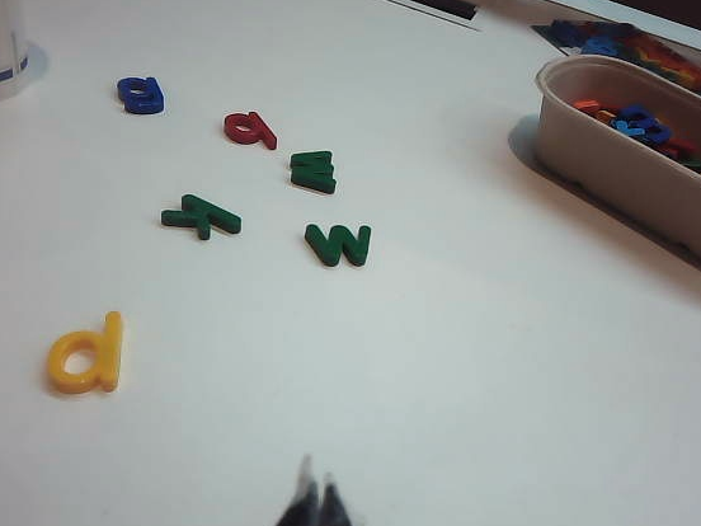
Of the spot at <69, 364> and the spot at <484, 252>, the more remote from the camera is the spot at <484, 252>.
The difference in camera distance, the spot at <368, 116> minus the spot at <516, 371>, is 13.3 cm.
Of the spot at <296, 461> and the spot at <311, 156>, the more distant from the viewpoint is the spot at <311, 156>.
